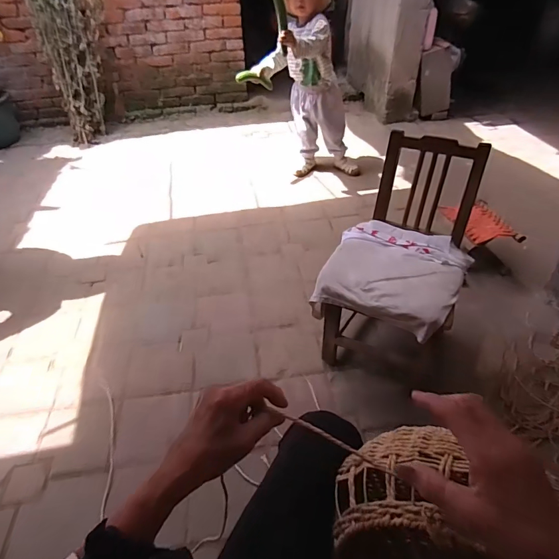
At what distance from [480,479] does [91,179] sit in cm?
252.5

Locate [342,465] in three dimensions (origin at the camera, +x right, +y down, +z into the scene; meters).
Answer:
(0.084, 0.245, 0.527)

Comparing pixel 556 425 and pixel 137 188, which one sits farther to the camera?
pixel 137 188

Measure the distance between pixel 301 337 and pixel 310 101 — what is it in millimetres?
1252

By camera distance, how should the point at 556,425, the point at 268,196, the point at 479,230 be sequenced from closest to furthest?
the point at 556,425
the point at 479,230
the point at 268,196

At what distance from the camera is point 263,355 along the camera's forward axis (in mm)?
1320

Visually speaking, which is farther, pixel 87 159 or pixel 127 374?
pixel 87 159

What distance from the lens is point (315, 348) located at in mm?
1311

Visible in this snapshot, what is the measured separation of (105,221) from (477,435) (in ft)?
6.59

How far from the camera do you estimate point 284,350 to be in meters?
1.33

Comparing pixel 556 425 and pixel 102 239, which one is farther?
pixel 102 239

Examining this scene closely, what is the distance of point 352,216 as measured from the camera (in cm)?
196.7

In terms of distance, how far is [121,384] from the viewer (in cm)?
123.4

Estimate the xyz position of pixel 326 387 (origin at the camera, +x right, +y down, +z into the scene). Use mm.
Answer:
(142, 328, 1213)

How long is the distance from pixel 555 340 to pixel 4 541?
167.2 cm

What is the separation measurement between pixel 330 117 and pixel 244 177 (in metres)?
0.57

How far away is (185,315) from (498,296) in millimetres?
1165

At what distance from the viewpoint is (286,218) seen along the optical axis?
1.94 m

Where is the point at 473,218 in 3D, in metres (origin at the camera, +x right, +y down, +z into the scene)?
(0.769, -0.241, 1.586)

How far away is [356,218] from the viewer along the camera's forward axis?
6.344 ft

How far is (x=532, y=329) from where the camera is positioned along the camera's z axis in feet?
4.34

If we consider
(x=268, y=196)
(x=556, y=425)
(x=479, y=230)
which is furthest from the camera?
(x=268, y=196)

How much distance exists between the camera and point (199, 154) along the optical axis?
2.49 m
